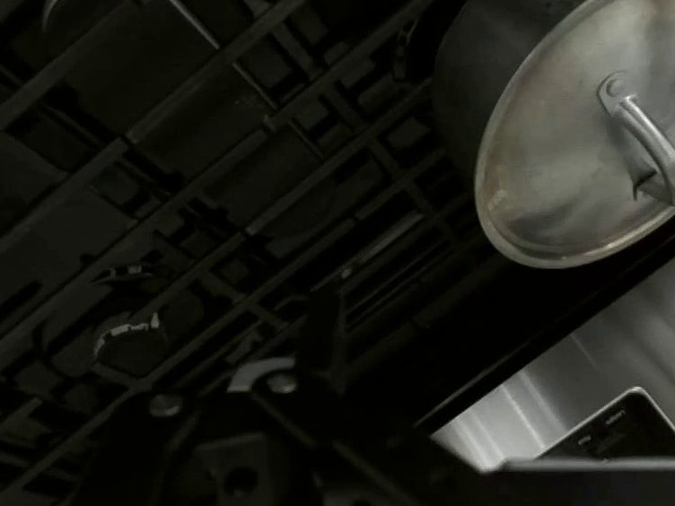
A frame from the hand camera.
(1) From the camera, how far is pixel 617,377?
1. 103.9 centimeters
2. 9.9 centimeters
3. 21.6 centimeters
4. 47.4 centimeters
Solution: 4.
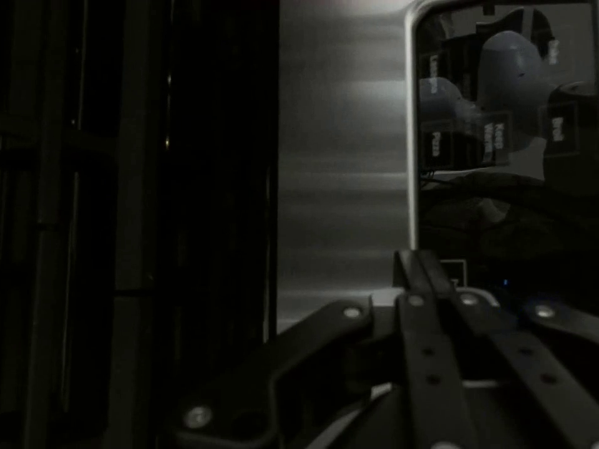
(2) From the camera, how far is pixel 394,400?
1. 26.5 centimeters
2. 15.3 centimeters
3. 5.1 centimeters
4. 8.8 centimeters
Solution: 4.
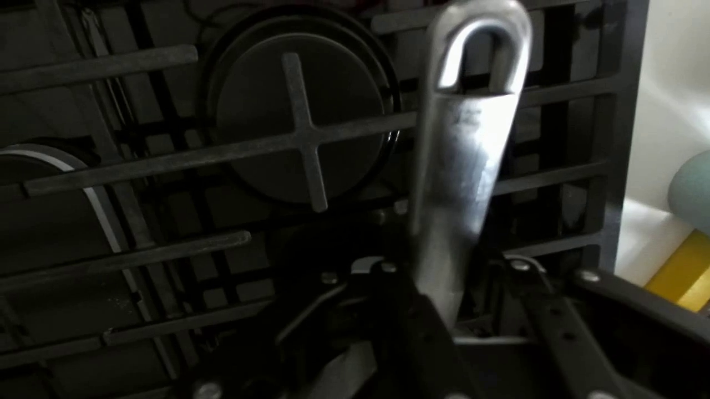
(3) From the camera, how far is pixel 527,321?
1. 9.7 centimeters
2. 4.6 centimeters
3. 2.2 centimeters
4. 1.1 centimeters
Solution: 1.
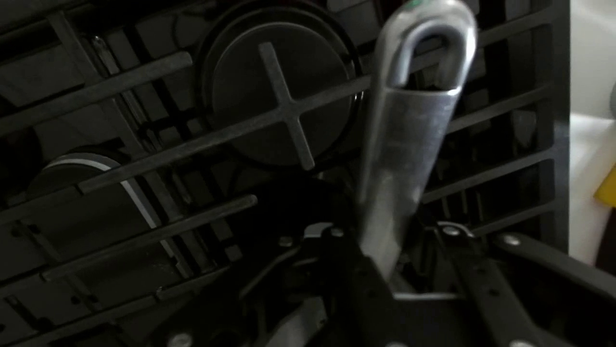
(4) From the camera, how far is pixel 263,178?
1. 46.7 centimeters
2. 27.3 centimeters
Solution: 2.
